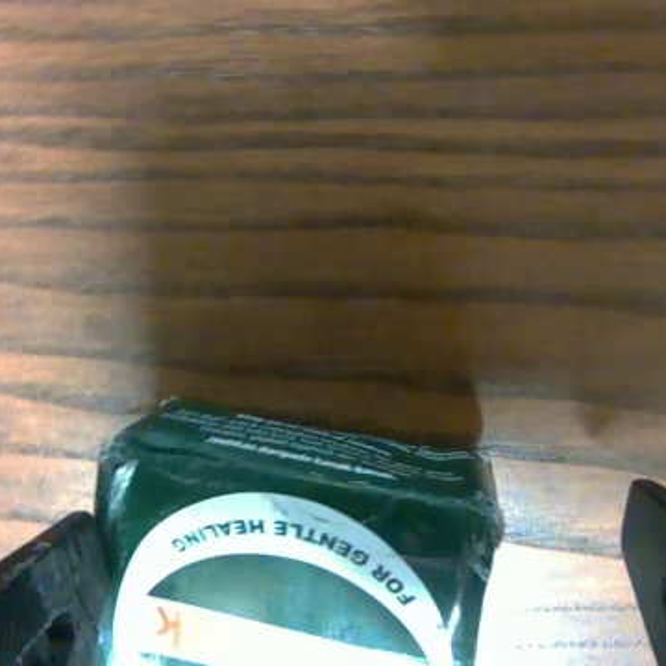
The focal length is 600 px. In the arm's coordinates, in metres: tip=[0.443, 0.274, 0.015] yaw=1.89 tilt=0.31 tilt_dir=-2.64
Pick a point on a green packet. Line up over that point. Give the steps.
Green packet: pixel (304, 537)
Spot straight below the gripper: (341, 550)
Gap right in the image ≈ -0.004 m
Gap up in the image ≈ 0.008 m
Image right, in the arm's axes = (cos(yaw), sin(yaw)) = (cos(1.89), sin(1.89)) = (-0.314, 0.949)
Image up, in the arm's axes = (-sin(yaw), cos(yaw)) = (-0.949, -0.314)
Move = gap right × image right + gap up × image up = -0.004 × (-0.314, 0.949) + 0.008 × (-0.949, -0.314) = (-0.006, -0.006) m
Goal = tip + move = (0.443, 0.274) + (-0.006, -0.006) = (0.437, 0.268) m
Length of the move = √((-0.006)² + (-0.006)²) = 0.008 m
Lined up before the move (within 0.02 m)? 0.008 < 0.02, so yes
